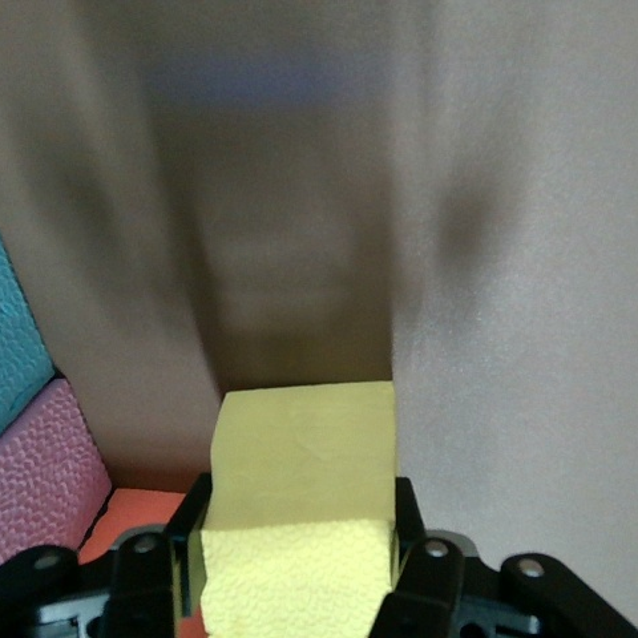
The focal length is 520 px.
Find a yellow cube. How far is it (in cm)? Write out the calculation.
Location: (299, 512)
Edge pixels: (208, 509), (395, 509)
Apparent size = 395 − 208 = 187 px
Real size ≈ 4.8 cm
Depth = focal length × real size ÷ apparent size = 520 × 4.8 ÷ 187 = 13.3 cm
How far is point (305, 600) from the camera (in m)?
0.135
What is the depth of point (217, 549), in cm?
12.9
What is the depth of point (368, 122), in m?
0.137
